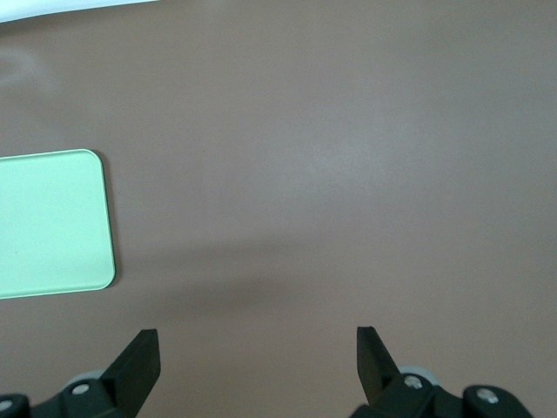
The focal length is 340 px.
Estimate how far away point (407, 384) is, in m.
0.104
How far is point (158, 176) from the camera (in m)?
0.630
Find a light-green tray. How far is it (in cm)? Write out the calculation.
Pixel: (55, 226)
Endpoints: (45, 153), (58, 293)
Size in the image = √((58 - 45)² + (293 - 153)²) = 141 px
Real size ≈ 26.7 cm
Depth = focal length · real size / size in the image = 340 · 26.7 / 141 = 64.4 cm
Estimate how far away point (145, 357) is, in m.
0.135
